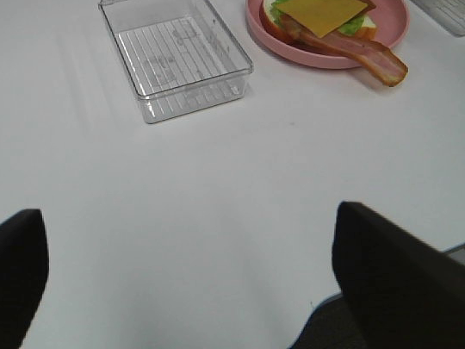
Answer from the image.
<question>Please find the distance between the bacon strip at (370, 53) and the gripper's fingertips.</question>
<answer>44.1 centimeters.</answer>
